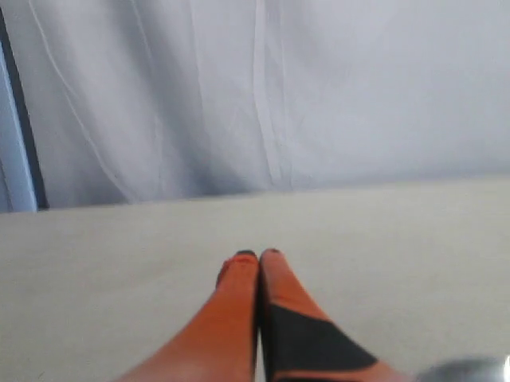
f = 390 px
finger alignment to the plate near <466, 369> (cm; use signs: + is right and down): [+19, +22]
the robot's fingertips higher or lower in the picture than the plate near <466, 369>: higher
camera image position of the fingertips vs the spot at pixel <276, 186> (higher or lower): lower
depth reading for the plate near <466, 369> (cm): 35
